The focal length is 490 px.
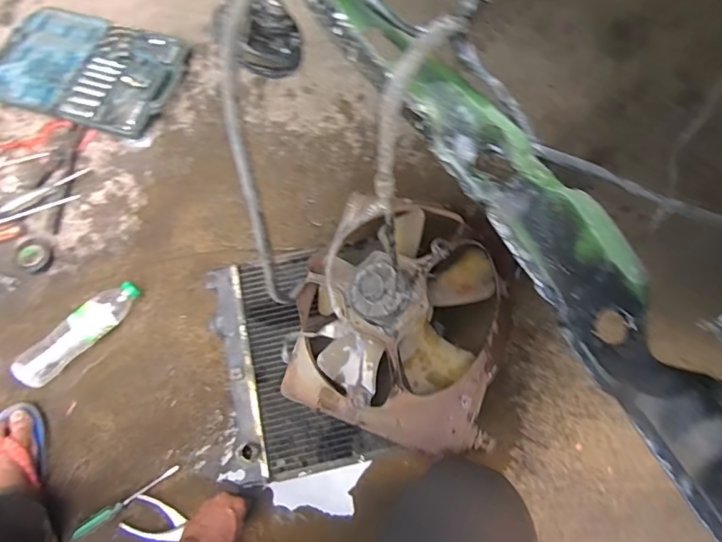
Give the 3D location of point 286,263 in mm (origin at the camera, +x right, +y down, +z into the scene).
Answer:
(-124, -12, 822)

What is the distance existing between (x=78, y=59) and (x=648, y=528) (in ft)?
4.192

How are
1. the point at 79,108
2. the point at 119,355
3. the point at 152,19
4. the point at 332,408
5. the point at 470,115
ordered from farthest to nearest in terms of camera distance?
the point at 152,19 → the point at 79,108 → the point at 119,355 → the point at 332,408 → the point at 470,115

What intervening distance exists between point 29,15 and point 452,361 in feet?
3.692

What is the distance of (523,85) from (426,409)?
0.663 m

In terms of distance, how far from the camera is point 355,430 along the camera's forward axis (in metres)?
0.728

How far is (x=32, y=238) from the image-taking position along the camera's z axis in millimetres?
892

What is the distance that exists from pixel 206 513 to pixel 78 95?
799mm

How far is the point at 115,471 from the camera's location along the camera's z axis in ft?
2.503

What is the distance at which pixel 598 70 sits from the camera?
3.063 ft

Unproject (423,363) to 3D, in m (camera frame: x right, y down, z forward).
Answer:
(0.079, 0.116, 0.604)

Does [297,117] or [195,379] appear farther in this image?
[297,117]

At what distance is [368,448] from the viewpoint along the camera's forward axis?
0.719 meters

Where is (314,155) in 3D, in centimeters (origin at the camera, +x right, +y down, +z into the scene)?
(-8.6, -21.5, 92.4)

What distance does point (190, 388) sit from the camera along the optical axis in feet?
2.630

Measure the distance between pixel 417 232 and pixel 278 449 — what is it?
1.243 feet

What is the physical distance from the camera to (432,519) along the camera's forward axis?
48.5cm

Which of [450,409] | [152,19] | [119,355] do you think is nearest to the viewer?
[450,409]

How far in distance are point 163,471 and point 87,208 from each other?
1.629 feet

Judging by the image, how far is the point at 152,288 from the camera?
86.2 centimetres

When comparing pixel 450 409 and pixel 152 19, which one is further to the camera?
pixel 152 19

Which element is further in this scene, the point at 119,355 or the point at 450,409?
the point at 119,355

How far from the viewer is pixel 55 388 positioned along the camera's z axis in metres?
0.809
